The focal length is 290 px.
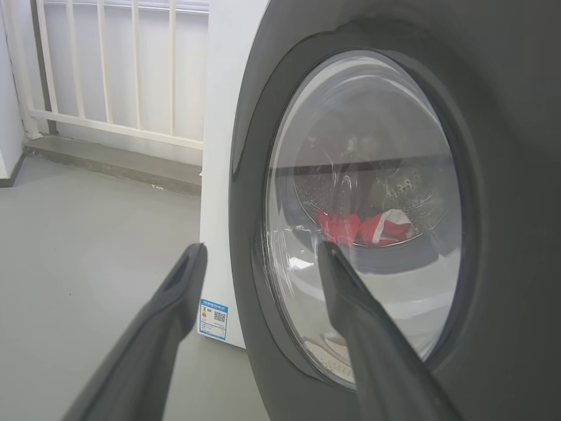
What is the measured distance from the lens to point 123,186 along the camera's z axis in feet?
4.251

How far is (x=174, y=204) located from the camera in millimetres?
1218

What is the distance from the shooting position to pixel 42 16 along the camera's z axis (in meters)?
1.090

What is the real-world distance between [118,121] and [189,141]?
37.1cm

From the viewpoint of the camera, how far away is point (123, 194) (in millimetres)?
1231

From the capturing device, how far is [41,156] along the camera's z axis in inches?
56.03

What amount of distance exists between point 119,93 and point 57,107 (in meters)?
0.388

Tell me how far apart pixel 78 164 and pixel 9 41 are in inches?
24.05

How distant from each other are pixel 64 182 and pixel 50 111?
0.366m

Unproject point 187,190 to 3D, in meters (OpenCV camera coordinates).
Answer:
(-0.433, -0.089, 1.297)

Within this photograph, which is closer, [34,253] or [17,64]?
[34,253]

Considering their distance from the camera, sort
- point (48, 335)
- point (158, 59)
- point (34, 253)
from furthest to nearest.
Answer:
point (158, 59) → point (34, 253) → point (48, 335)

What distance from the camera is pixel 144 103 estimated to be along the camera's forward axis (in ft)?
3.963

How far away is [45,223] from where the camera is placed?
99.0 centimetres

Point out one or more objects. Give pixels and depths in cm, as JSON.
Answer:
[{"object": "blue sticker", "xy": [213, 320], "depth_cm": 62.4}]

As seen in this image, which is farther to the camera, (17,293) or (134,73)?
(134,73)

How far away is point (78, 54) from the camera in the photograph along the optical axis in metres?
1.149

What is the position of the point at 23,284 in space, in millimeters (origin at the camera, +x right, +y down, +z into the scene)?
(-723, 210, 725)
